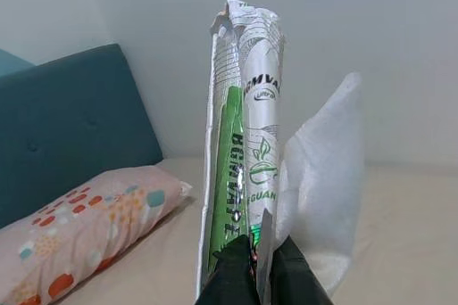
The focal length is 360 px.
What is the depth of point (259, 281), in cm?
8.3
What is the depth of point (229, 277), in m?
0.076
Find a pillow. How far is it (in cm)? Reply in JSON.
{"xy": [34, 260], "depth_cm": 76.3}
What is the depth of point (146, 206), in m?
0.884
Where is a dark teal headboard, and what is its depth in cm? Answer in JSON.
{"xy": [6, 149], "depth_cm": 101.4}
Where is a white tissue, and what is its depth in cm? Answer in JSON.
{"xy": [323, 160], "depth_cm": 10.2}
